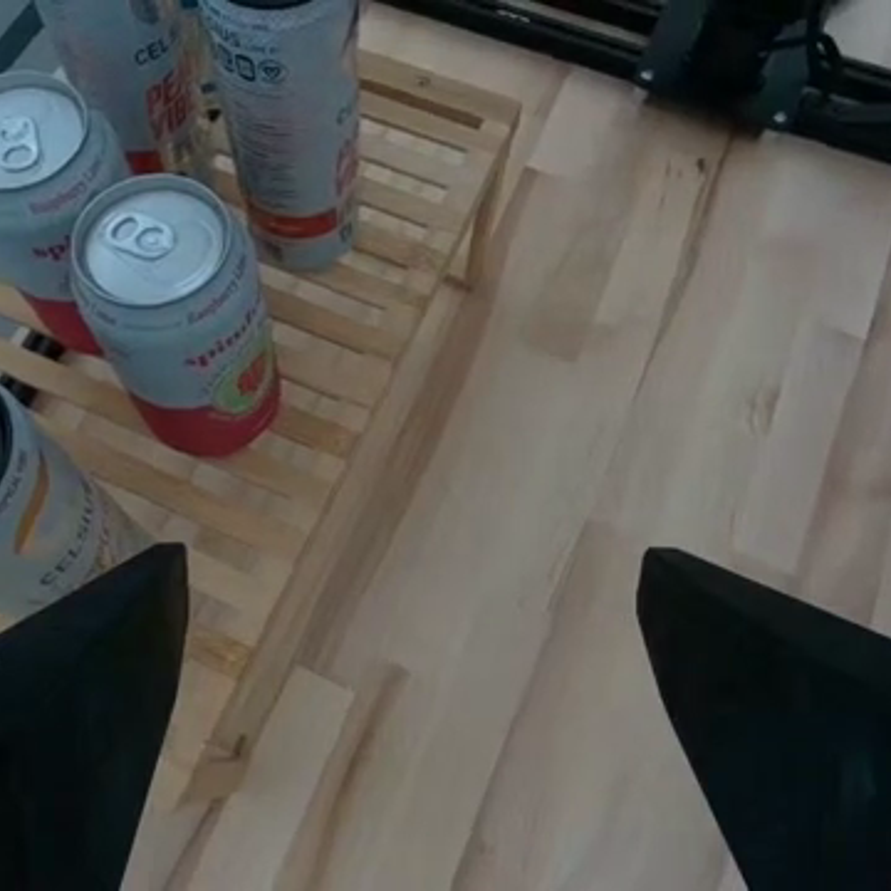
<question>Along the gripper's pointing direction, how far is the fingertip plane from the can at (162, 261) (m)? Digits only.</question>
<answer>0.174</answer>
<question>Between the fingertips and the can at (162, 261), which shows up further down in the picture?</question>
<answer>the fingertips</answer>
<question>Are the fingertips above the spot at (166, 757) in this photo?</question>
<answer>yes</answer>
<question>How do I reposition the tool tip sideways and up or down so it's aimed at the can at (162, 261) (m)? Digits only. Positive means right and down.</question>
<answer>[-0.075, -0.024]</answer>
